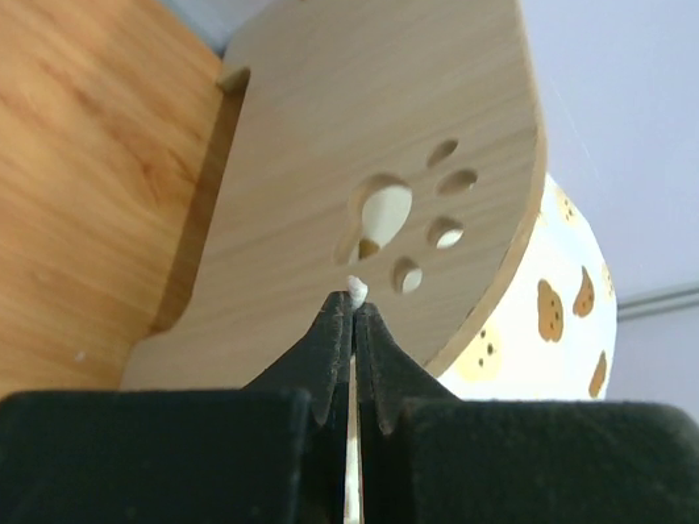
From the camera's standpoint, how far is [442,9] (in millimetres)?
286

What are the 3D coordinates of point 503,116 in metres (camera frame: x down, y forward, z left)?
(-0.063, 0.221, -0.067)

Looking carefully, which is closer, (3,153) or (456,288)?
(456,288)

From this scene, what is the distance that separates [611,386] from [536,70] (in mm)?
572

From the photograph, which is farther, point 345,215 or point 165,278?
point 165,278

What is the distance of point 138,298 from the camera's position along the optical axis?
332 millimetres

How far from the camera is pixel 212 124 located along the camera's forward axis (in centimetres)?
43.2

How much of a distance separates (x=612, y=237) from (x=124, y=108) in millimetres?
644

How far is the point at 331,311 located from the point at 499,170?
113mm

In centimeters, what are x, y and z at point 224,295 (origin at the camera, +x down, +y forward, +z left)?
(1.8, 28.5, 6.9)

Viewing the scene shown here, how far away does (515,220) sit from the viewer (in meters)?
0.193

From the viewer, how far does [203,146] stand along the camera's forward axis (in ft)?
1.367

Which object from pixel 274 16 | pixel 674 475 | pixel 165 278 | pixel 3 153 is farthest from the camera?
pixel 274 16

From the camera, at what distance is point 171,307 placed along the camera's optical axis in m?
0.351

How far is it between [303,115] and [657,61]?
0.367 meters

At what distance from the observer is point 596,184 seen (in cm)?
62.7

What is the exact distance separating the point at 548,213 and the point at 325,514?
1.196 feet

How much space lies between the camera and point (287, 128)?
331 mm

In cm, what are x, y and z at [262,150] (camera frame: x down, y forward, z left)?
(-7.3, 33.6, 5.7)

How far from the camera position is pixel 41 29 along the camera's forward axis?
1.067 feet

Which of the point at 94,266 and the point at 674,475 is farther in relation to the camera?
the point at 94,266

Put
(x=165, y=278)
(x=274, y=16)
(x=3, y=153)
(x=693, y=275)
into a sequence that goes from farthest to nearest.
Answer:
1. (x=693, y=275)
2. (x=274, y=16)
3. (x=165, y=278)
4. (x=3, y=153)

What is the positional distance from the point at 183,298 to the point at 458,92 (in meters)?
0.231
